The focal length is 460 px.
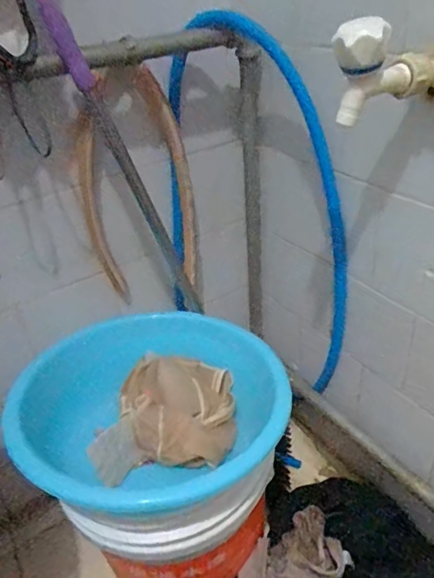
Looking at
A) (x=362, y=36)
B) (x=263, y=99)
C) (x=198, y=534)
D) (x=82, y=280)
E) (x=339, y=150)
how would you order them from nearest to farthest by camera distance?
(x=362, y=36), (x=198, y=534), (x=339, y=150), (x=263, y=99), (x=82, y=280)

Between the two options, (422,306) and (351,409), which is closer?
(422,306)

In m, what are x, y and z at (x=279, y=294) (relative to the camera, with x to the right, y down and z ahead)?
(0.116, 0.010, 0.852)

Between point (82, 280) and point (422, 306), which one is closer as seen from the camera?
point (422, 306)

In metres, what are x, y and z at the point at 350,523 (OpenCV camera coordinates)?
(0.235, 0.412, 0.807)

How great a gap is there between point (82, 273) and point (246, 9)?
46.6cm

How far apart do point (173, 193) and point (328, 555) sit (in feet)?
2.003

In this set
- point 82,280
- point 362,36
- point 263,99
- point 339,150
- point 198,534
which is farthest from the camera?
point 82,280

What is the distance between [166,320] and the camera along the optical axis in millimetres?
704

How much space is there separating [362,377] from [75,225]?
0.516 metres

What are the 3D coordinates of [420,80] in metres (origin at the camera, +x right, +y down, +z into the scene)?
(0.186, -0.191, 0.419)

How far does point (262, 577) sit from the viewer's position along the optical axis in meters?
0.655

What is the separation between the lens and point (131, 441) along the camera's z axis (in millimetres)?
585

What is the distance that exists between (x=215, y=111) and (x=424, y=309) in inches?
17.04

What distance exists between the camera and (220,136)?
0.759 meters

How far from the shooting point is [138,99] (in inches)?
24.25

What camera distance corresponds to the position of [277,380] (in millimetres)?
578

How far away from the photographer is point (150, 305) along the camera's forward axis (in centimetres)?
83.0

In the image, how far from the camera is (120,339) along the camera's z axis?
0.690 metres

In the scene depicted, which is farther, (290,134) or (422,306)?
(290,134)

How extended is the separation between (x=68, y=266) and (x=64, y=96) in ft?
0.832

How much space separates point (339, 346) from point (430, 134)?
397 millimetres

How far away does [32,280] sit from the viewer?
698 mm
